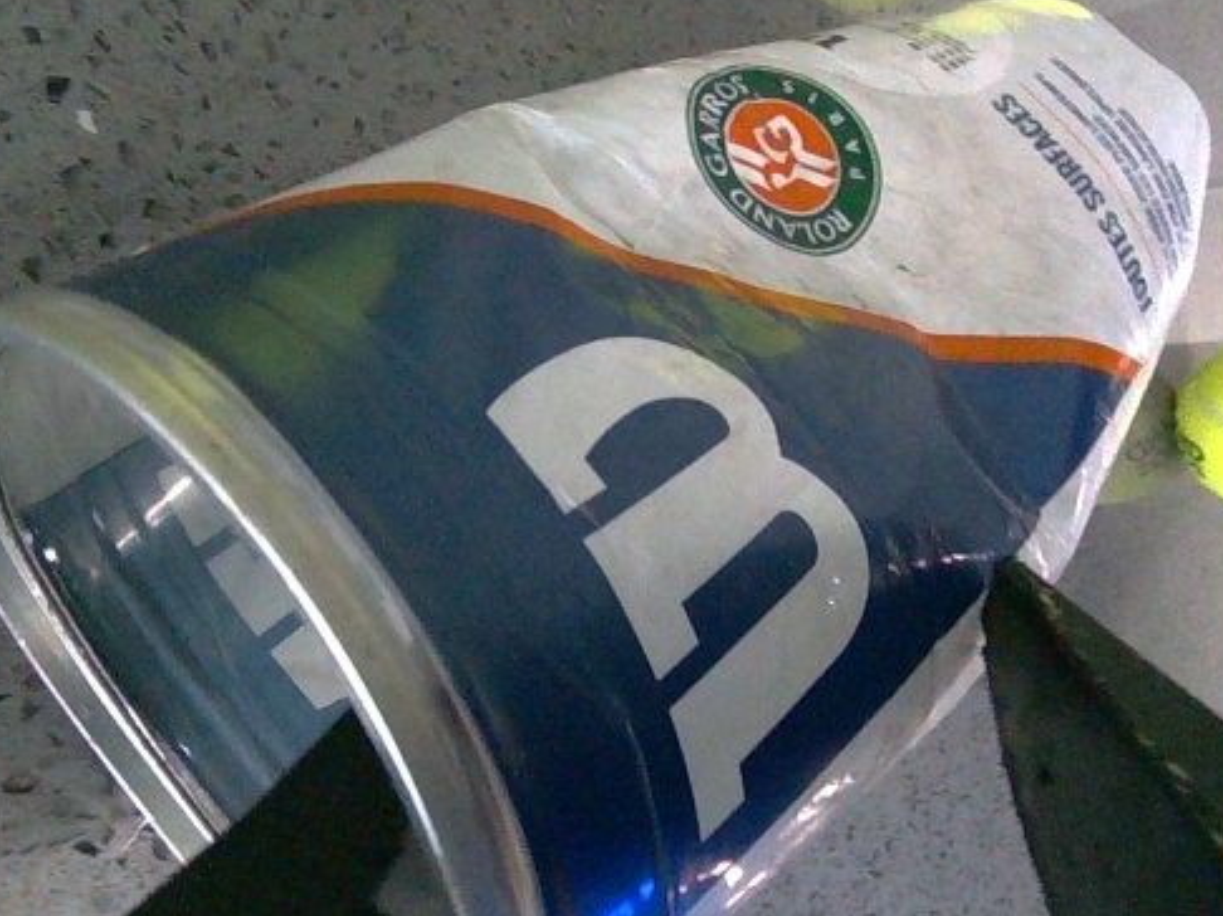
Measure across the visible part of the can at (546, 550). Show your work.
True size ≈ 16.1 cm
Edges: (84, 729), (1171, 309)
Size in the image = √((1171 - 84)² + (729 - 309)²) = 1165 px
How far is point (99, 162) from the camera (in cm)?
11.3
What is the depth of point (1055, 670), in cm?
8.6
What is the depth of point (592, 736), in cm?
6.9
